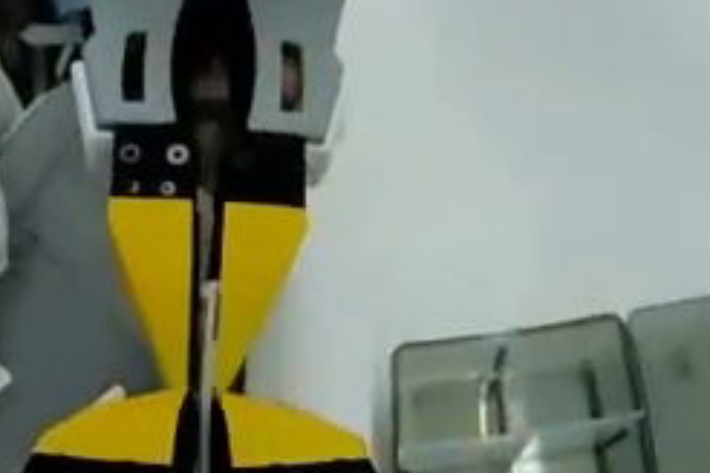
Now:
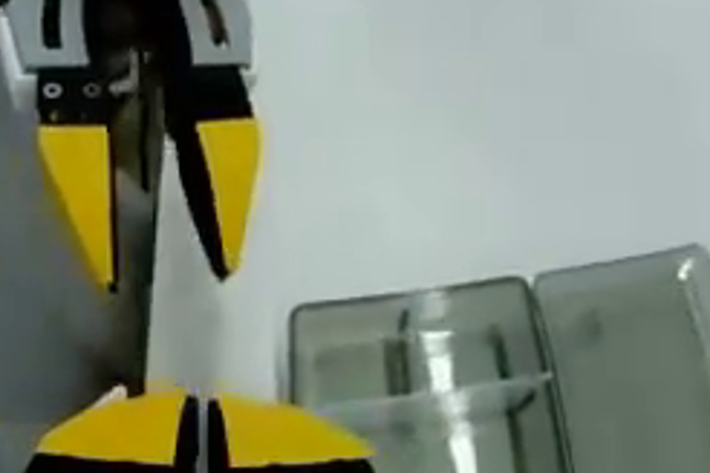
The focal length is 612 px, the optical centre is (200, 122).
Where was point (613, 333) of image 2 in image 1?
[702, 369]
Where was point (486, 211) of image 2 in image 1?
[578, 246]
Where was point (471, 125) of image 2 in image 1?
[563, 157]
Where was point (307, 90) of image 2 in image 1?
[400, 122]
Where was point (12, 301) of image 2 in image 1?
[110, 336]
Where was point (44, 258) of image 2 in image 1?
hidden
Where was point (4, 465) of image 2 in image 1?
out of view
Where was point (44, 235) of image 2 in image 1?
hidden
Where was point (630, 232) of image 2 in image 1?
out of view
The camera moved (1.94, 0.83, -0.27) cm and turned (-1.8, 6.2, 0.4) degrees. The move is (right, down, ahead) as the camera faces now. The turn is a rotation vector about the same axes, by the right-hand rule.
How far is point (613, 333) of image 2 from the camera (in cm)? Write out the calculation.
Match in image 1: (702, 369)
Lens distortion: too large to triangulate
Depth by eye ~ 23.9 cm
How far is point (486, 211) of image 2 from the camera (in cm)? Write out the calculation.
Match in image 1: (578, 246)
Lens distortion: too large to triangulate
Depth by eye ~ 33.5 cm
